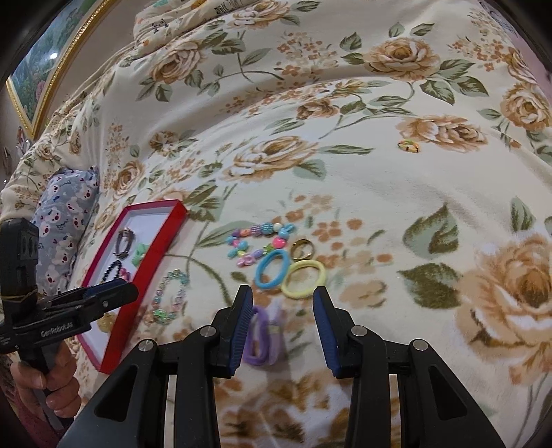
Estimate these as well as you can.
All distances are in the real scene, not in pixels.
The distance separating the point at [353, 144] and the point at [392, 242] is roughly 6.4 inches.
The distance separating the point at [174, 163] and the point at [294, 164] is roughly 14.6 inches.
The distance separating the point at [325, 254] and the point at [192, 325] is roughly 5.7 inches.
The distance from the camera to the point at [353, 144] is 10.2 inches.
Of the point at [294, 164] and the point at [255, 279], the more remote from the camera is the point at [294, 164].
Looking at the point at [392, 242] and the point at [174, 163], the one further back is the point at [174, 163].
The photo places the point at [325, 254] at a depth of 7.2 inches.
